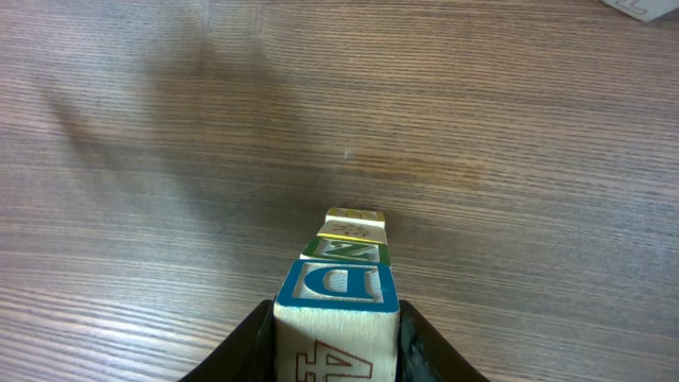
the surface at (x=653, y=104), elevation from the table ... 0.0in
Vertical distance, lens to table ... 9.0in
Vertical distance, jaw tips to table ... 5.4in
